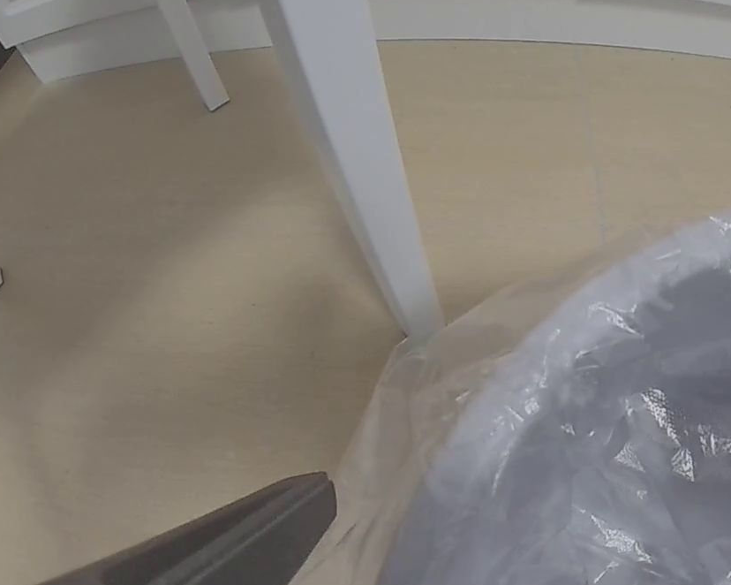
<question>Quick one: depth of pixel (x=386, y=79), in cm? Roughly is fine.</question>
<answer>48</answer>
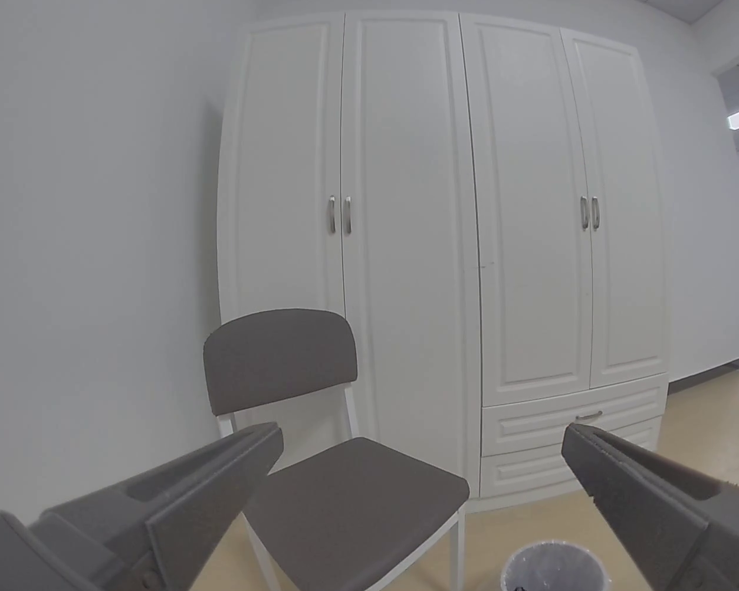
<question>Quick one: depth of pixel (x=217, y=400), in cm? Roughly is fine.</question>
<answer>60</answer>
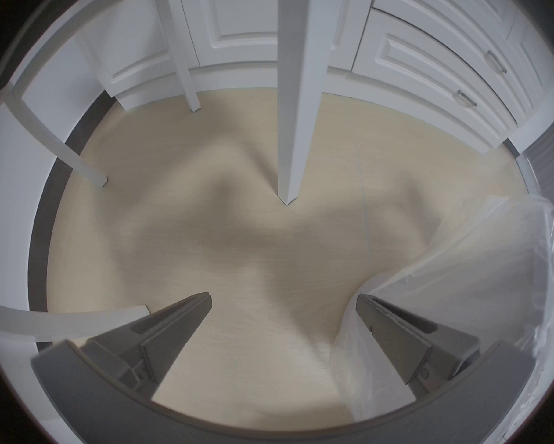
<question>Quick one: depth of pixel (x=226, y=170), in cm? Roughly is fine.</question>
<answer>29</answer>
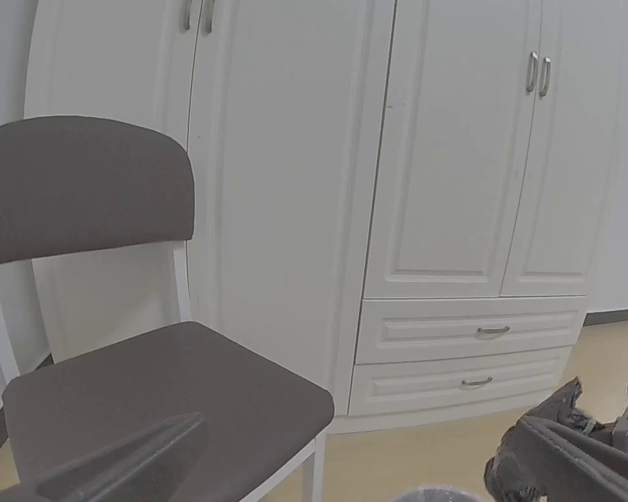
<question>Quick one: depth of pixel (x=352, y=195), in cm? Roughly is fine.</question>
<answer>72</answer>
